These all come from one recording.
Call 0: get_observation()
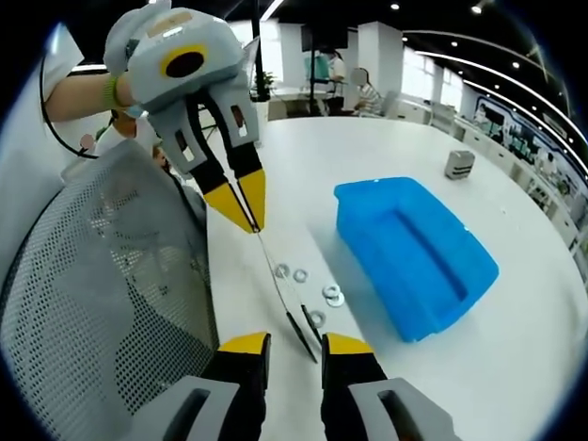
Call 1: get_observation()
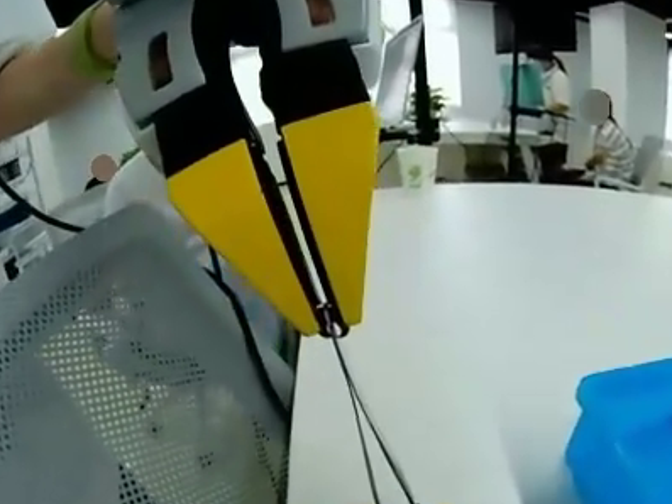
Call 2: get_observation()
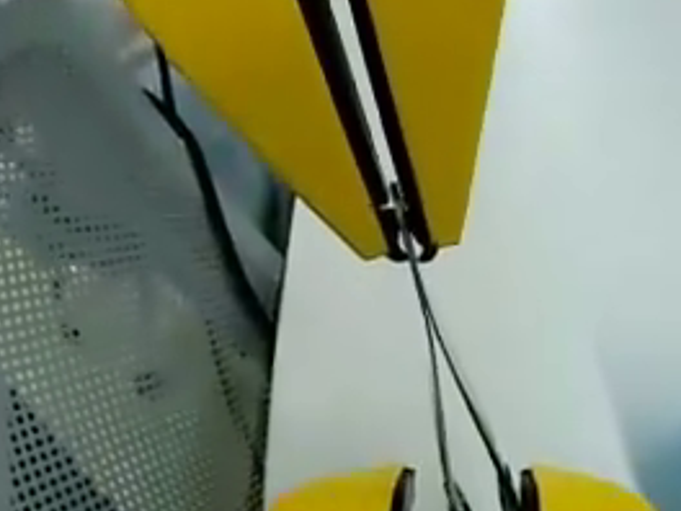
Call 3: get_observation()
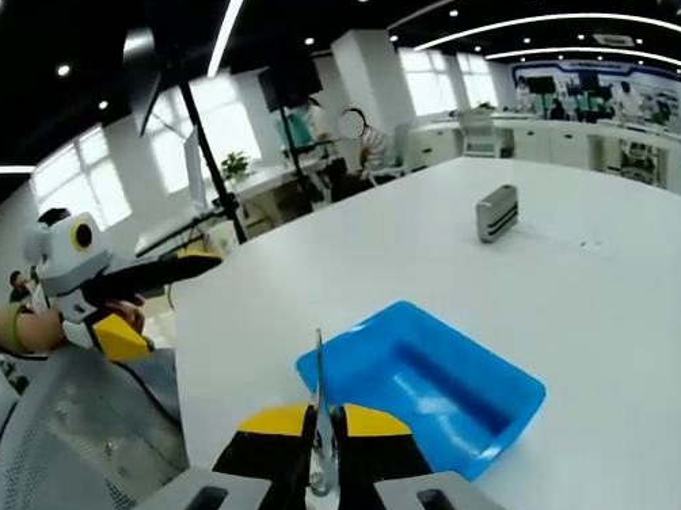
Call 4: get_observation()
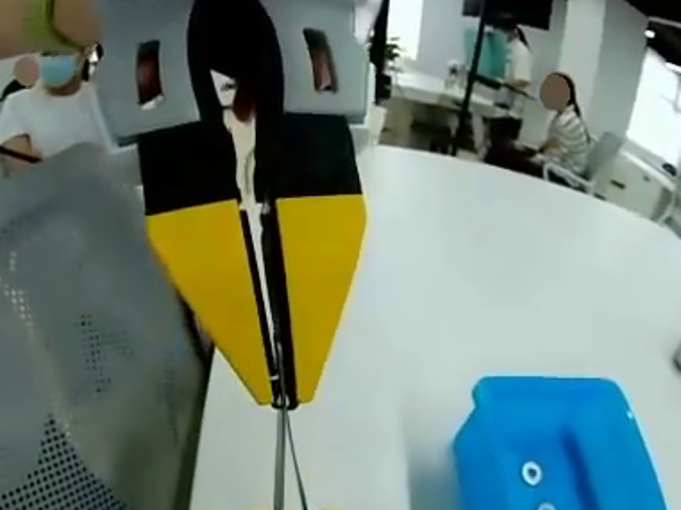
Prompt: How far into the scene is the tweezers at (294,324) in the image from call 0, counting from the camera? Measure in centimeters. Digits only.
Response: 14.6

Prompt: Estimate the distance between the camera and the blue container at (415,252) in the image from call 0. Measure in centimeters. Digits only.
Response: 19.5

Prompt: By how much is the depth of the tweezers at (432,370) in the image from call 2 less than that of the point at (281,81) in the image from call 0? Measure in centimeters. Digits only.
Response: 329.3

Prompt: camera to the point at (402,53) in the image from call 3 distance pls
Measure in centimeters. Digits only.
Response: 445.7

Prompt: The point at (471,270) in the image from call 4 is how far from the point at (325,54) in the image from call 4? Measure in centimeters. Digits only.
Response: 31.4

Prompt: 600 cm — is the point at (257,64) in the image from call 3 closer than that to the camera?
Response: Yes

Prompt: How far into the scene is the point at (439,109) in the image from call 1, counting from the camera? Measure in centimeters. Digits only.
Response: 289.6

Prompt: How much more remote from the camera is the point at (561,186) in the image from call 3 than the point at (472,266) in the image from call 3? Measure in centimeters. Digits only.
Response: 19.0

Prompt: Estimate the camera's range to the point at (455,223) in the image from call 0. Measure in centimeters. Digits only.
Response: 16.3

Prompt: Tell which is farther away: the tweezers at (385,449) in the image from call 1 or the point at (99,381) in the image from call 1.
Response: tweezers at (385,449) in the image from call 1

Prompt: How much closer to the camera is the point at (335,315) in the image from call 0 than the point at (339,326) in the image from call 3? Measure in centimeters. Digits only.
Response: 19.3

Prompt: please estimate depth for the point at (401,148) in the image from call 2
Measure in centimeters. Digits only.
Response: 6.0

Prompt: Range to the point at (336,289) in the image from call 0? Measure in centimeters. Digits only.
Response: 16.9

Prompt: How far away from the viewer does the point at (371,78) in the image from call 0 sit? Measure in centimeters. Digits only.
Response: 292.3

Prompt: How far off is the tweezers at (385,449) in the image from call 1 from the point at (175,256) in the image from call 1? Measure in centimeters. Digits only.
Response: 16.3

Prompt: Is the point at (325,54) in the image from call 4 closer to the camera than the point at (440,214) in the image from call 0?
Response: Yes

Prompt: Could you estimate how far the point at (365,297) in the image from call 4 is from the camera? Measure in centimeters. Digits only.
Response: 30.8

